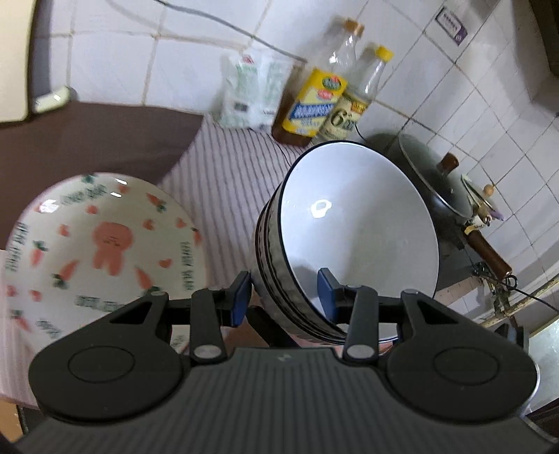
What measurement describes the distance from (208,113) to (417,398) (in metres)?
0.49

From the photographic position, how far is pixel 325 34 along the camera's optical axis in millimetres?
364

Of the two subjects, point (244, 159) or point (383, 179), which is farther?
point (244, 159)

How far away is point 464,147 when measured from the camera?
2.565ft

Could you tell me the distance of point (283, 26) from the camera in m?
0.34

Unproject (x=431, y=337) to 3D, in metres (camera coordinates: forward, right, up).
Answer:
(0.060, 0.043, -0.034)

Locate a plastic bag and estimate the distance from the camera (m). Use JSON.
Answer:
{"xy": [252, 94], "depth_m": 0.394}

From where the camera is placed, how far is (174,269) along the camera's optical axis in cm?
22.6

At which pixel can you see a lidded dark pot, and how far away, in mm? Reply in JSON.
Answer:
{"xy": [437, 185], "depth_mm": 462}

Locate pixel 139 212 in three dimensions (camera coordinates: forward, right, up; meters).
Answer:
(0.239, -0.143, 0.007)

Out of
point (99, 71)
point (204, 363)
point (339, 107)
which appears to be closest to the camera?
point (204, 363)

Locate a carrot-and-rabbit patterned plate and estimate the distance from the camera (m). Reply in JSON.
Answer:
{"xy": [105, 244], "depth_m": 0.209}

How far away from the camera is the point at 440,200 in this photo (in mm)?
439

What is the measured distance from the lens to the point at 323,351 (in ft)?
0.20

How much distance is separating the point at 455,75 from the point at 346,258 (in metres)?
0.62

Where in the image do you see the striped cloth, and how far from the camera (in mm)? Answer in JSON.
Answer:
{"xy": [231, 175], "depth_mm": 369}

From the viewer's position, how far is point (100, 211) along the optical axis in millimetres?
220

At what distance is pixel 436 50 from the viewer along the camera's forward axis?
414mm

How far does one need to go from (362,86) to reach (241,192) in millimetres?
298

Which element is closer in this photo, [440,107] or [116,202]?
[116,202]

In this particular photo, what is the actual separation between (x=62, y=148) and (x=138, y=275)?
0.23 meters
